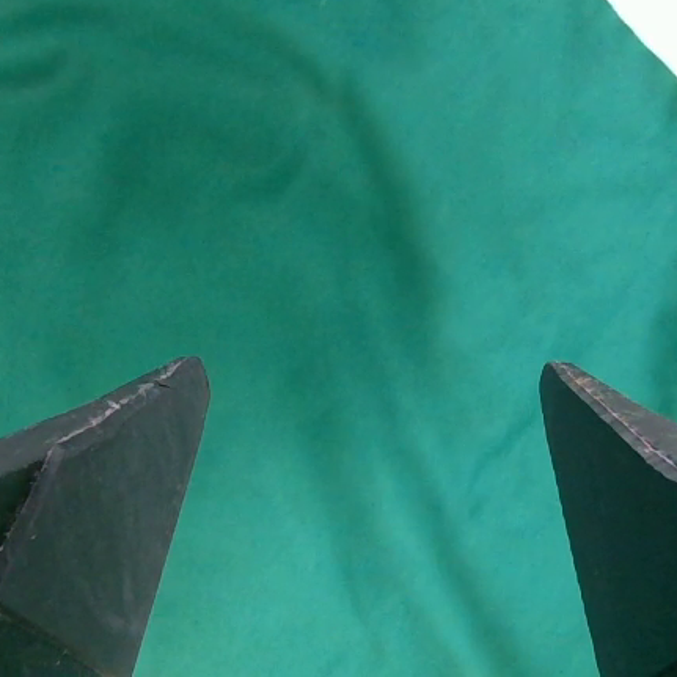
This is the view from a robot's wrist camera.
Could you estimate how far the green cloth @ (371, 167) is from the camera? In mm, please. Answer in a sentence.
The green cloth @ (371, 167) sits about 208 mm away.

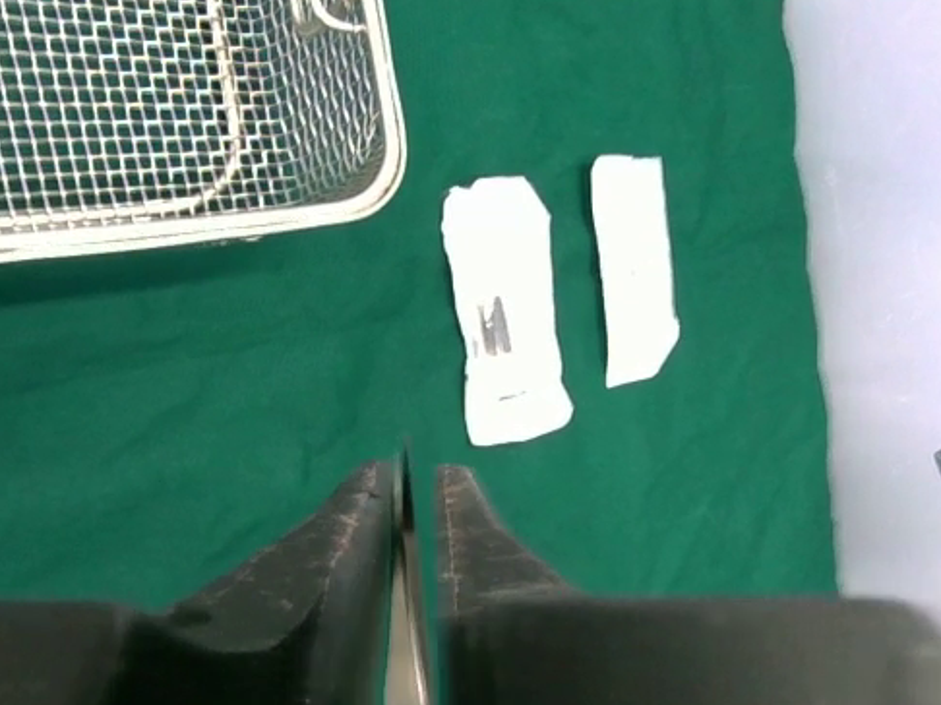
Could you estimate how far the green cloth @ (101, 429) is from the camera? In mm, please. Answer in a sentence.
The green cloth @ (101, 429) sits about 246 mm away.

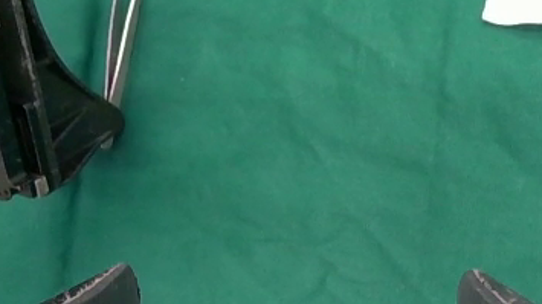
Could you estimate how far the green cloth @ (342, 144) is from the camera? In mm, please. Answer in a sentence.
The green cloth @ (342, 144) sits about 320 mm away.

